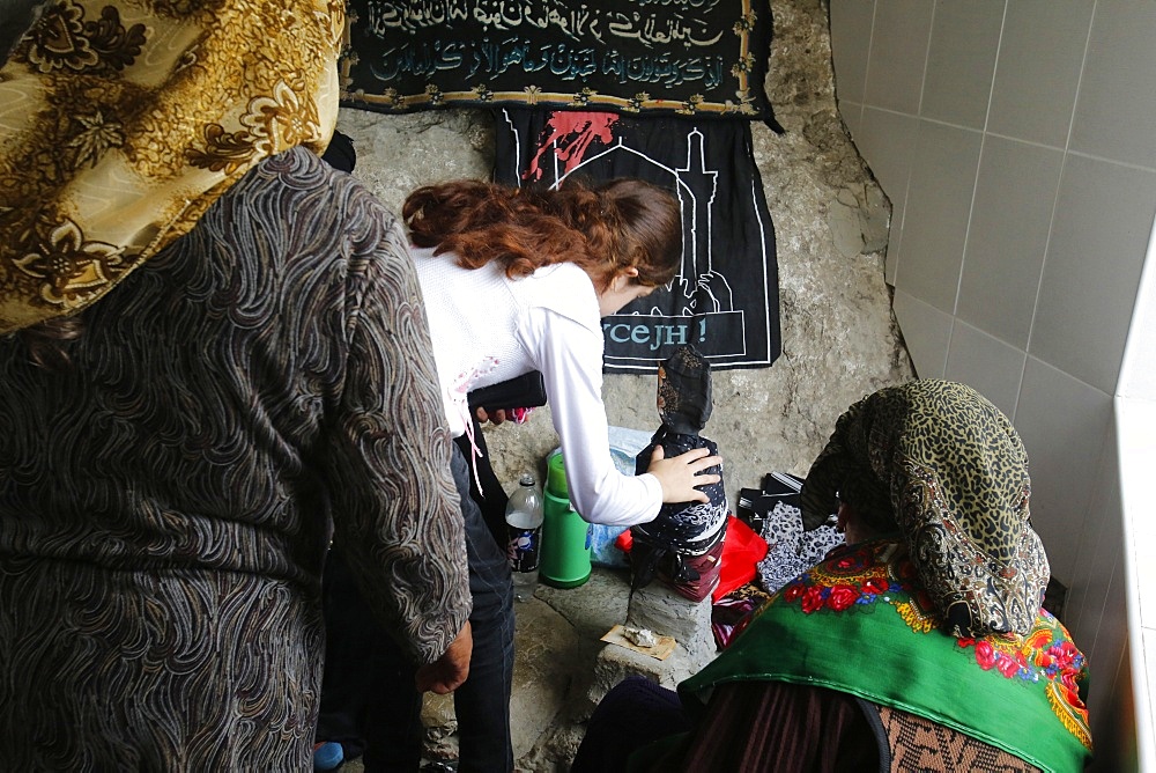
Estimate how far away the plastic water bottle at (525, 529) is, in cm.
299.4
